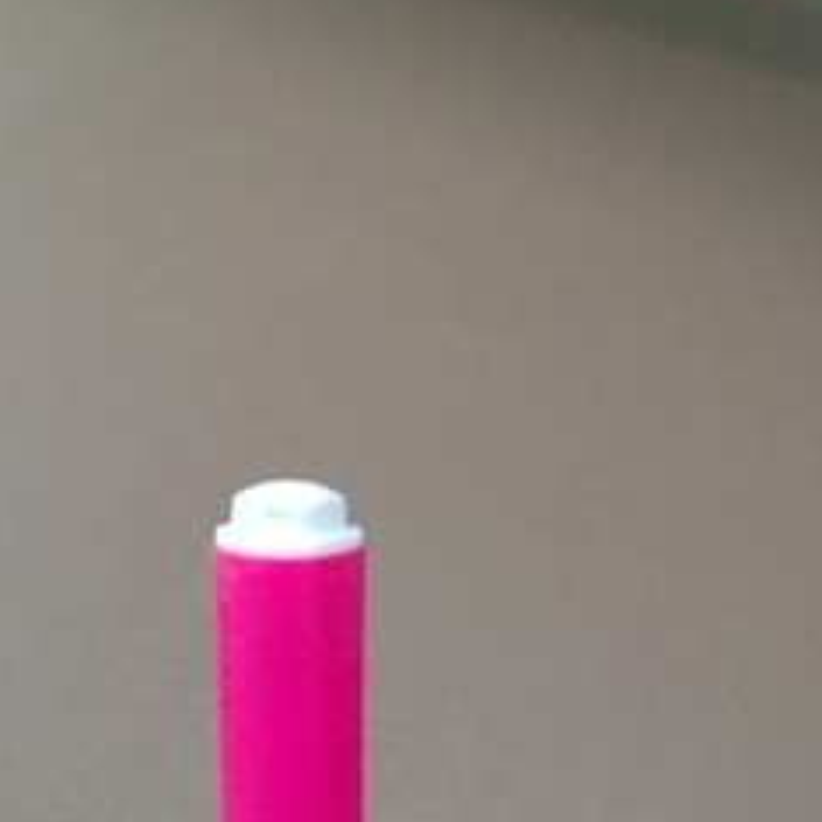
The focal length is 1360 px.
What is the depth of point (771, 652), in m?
0.332
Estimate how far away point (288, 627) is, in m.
0.131
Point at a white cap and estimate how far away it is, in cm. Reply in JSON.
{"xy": [281, 519], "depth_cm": 13.2}
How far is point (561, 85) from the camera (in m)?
0.491
